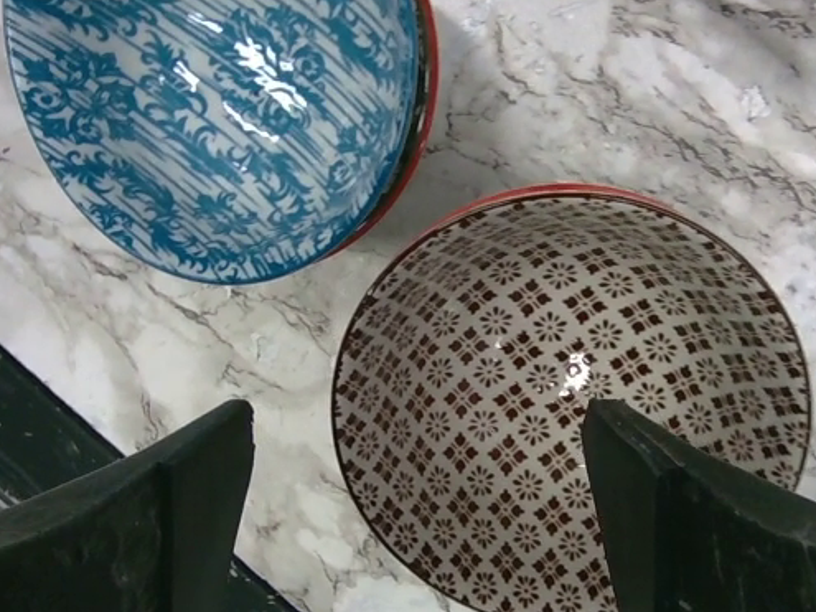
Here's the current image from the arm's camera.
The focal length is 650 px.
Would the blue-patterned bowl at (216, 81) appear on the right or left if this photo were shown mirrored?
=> right
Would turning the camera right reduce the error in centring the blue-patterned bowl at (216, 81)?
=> no
